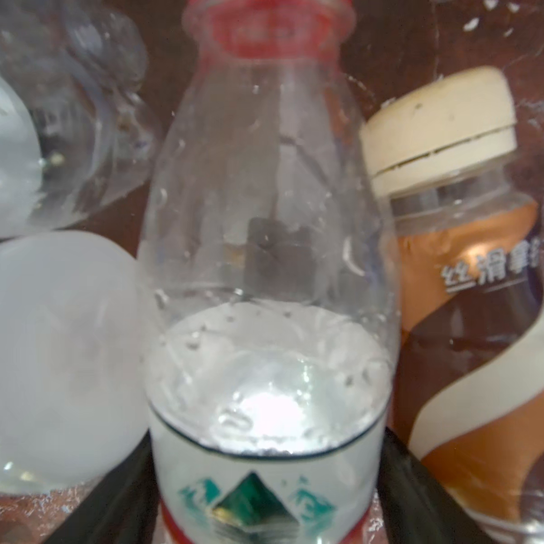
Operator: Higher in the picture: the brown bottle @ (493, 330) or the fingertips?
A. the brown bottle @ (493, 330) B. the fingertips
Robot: A
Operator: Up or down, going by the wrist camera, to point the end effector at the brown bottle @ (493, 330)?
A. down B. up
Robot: B
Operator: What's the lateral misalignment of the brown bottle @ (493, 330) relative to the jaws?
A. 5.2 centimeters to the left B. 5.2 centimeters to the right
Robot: B
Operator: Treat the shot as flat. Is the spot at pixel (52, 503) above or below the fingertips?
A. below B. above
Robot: A
